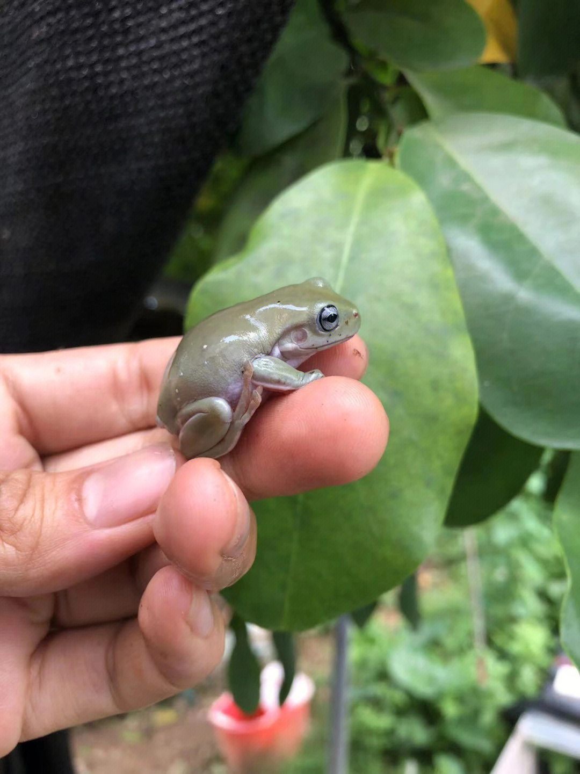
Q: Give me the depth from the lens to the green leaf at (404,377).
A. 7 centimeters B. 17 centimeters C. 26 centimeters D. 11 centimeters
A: B
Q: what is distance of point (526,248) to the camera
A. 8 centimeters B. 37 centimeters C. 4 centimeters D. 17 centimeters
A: D
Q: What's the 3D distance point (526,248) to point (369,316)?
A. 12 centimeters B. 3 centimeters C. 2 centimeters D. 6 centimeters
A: B
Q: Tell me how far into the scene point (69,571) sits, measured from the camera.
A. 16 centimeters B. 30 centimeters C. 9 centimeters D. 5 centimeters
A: A
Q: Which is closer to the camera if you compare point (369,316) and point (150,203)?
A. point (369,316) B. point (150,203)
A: A
